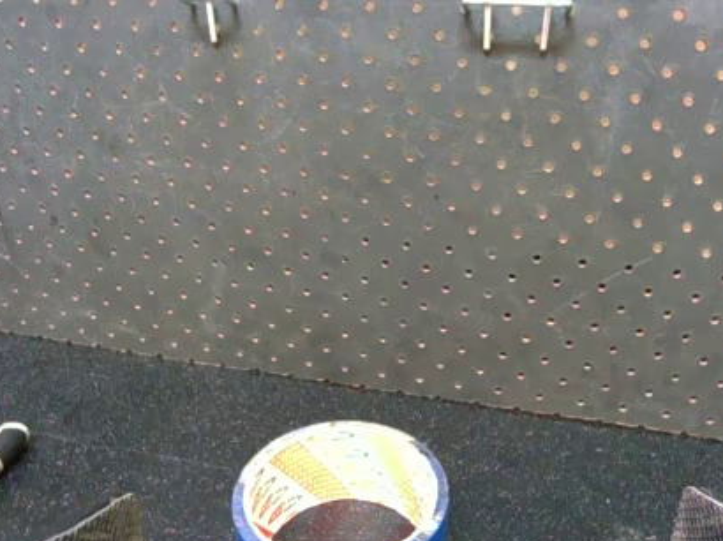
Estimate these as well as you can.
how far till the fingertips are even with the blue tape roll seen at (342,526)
That'd be 135 mm.

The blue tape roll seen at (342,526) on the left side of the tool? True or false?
True.

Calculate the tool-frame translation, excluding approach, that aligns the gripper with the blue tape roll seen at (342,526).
Go 37 mm to the left and 155 mm down.

